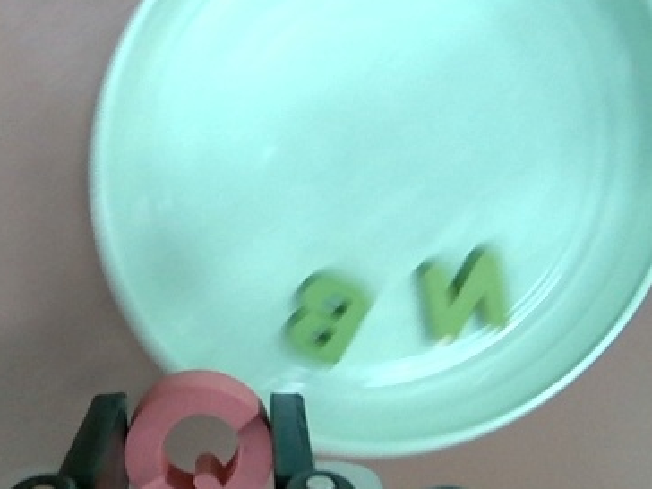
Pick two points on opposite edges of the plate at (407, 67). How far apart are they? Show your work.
Physical span ≈ 19.5 cm
Edges: (138, 7), (651, 279)
Apparent span = √((651 - 138)² + (279 - 7)²) = 581 px
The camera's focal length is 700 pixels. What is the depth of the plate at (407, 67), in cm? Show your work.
Depth = focal length × physical span / apparent span = 700 × 19.5 / 581 = 23.5 cm
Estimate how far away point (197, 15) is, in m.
0.225
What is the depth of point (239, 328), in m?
0.246
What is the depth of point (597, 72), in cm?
24.2
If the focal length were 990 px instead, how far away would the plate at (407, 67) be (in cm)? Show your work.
Depth = focal length × physical span / apparent span = 990 × 19.5 / 581 = 33.2 cm
